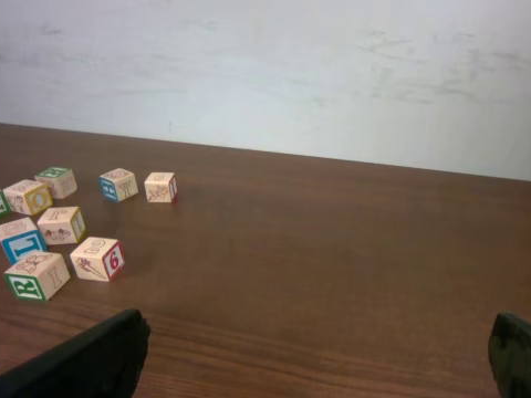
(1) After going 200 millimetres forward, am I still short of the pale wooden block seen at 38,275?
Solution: No
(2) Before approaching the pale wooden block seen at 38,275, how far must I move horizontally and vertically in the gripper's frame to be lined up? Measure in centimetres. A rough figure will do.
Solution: Left 24 centimetres and down 11 centimetres
